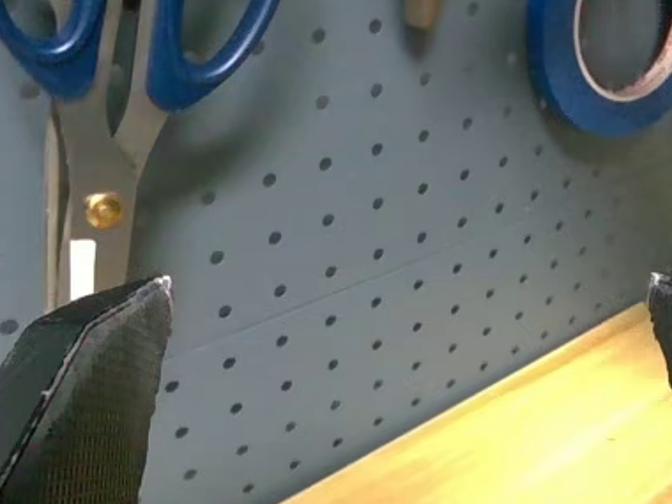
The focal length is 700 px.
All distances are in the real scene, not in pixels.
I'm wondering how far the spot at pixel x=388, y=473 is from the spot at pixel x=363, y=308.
approx. 3.1 inches
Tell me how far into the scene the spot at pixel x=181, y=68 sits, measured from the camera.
approx. 6.8 inches
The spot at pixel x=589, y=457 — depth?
approx. 13.2 inches
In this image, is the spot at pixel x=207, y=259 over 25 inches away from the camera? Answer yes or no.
no
